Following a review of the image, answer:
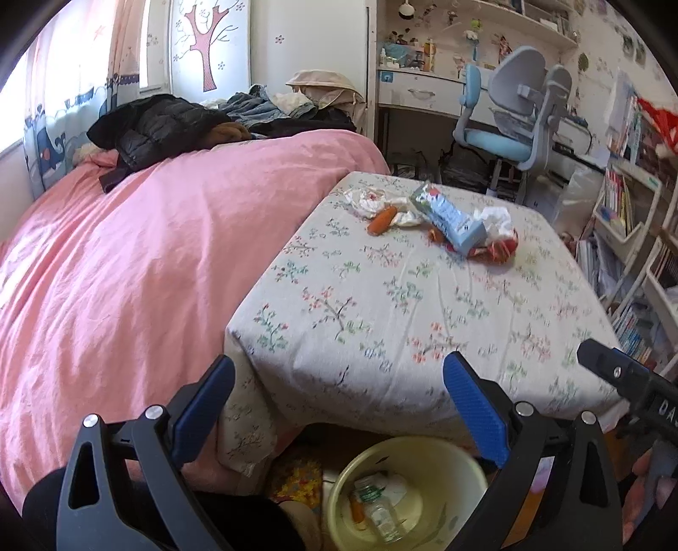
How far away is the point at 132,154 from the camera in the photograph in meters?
0.564

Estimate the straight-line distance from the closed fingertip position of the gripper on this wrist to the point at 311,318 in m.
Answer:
0.114

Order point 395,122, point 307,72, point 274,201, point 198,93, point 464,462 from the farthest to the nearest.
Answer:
point 395,122, point 198,93, point 307,72, point 274,201, point 464,462

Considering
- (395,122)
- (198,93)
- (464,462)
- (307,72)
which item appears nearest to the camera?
(464,462)

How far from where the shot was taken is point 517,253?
351mm

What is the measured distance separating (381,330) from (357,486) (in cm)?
38.3

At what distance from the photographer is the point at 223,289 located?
0.260 metres

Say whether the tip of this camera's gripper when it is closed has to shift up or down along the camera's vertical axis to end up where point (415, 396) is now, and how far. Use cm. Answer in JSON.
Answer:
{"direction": "down", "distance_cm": 6.0}

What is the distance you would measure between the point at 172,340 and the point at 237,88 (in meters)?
1.455

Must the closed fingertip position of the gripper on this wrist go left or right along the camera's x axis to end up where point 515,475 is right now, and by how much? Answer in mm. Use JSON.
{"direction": "right", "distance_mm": 43}

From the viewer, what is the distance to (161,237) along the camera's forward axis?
0.869 feet

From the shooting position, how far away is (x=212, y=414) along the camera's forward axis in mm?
80

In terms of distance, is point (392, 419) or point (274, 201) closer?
point (392, 419)

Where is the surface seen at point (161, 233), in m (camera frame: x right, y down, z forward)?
(-0.226, -0.065, 0.272)

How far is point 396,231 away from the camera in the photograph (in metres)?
0.379

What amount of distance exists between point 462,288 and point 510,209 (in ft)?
1.184

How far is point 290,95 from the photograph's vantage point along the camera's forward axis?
86.8 cm

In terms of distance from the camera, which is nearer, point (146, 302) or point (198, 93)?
point (146, 302)

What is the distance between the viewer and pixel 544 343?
214mm

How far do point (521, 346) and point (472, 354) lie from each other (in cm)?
6.4

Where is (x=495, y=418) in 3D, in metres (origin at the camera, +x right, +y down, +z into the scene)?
(0.048, 0.041, 0.062)

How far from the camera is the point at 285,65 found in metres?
0.952

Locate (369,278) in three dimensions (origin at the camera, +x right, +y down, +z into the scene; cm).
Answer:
(3.4, -0.7, 29.1)

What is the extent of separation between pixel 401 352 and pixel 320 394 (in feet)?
0.288

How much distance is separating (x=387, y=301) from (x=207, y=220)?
250 mm

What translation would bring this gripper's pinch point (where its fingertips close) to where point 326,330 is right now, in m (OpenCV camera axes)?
(-0.011, 0.006, 0.100)

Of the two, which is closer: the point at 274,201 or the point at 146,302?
the point at 146,302
